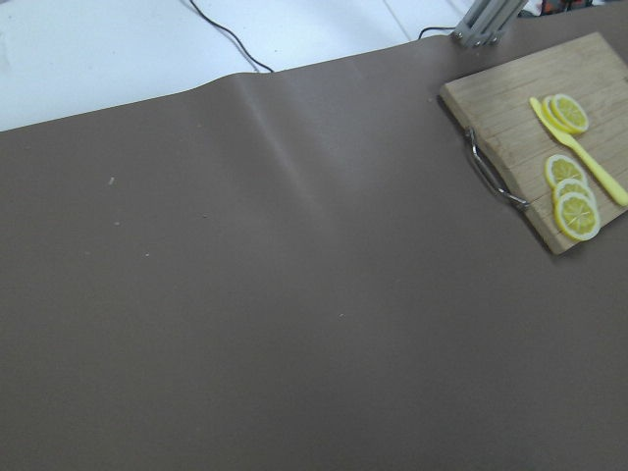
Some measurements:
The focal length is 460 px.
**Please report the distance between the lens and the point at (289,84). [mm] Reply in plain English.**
The point at (289,84) appears at a camera distance of 485 millimeters.

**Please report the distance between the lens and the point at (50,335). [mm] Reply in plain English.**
The point at (50,335) appears at a camera distance of 351 millimeters.

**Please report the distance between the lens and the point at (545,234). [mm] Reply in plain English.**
The point at (545,234) appears at a camera distance of 491 millimeters.

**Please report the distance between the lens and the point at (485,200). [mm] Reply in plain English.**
The point at (485,200) appears at a camera distance of 501 millimeters.

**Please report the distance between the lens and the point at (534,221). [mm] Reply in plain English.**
The point at (534,221) appears at a camera distance of 494 millimeters.

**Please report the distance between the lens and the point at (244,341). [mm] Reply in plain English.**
The point at (244,341) appears at a camera distance of 386 millimeters.

